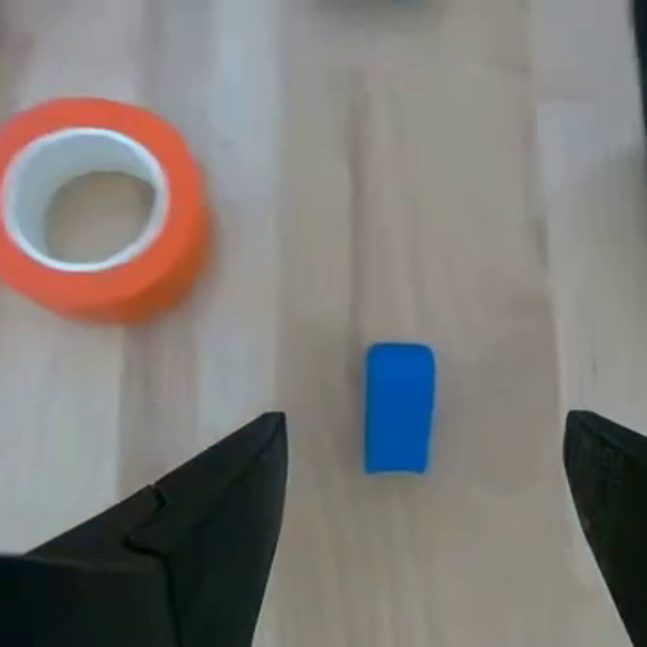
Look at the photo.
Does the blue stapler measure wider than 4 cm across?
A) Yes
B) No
B

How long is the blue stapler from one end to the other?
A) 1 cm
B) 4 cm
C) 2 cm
B

